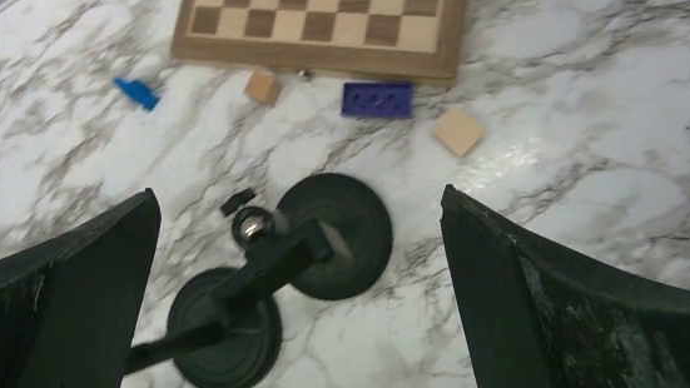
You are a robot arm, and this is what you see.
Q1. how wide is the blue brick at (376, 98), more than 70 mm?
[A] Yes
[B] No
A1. B

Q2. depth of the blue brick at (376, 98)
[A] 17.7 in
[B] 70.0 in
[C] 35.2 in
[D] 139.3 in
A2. A

